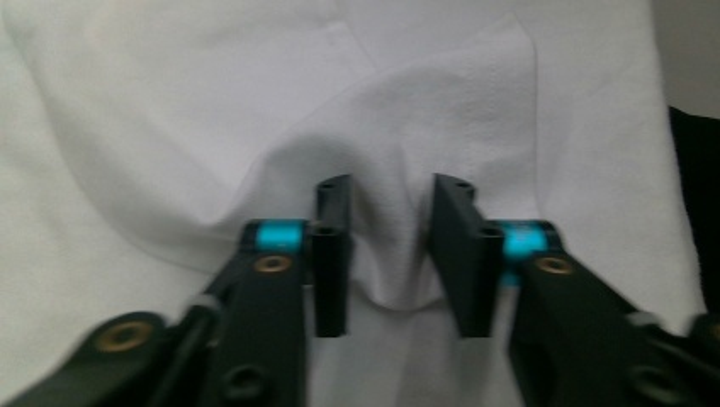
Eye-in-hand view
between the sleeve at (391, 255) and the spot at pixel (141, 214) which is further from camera the spot at pixel (141, 214)
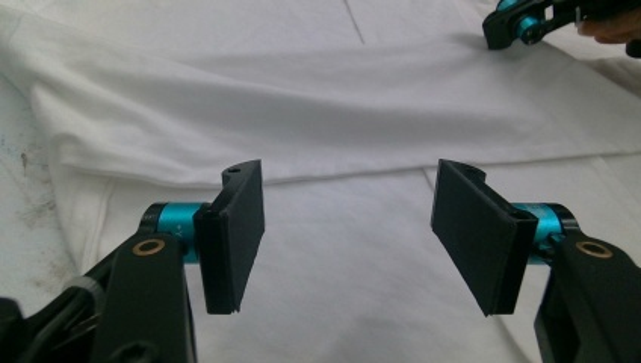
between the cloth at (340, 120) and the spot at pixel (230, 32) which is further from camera the spot at pixel (230, 32)
